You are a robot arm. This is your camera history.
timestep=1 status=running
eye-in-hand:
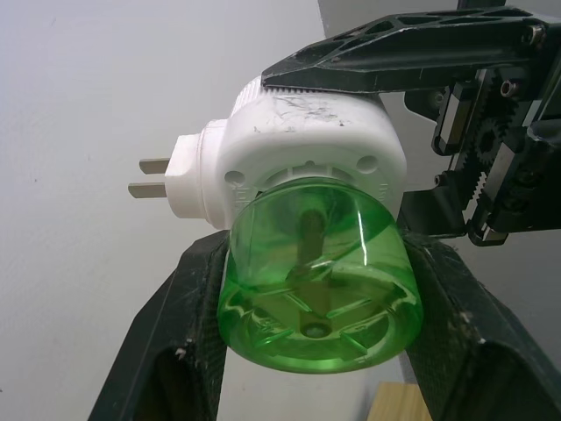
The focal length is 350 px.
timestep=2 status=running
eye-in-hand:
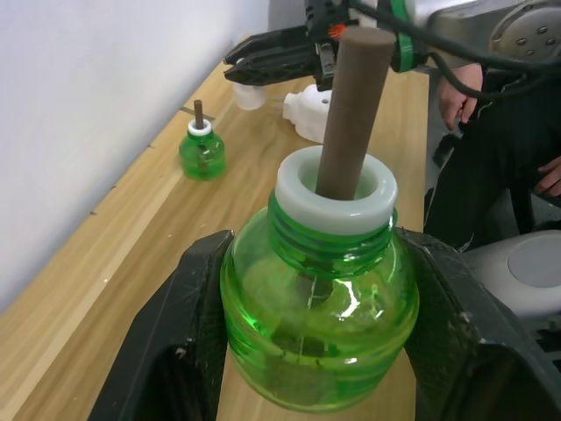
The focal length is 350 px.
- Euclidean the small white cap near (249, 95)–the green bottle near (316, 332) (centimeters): 26.5
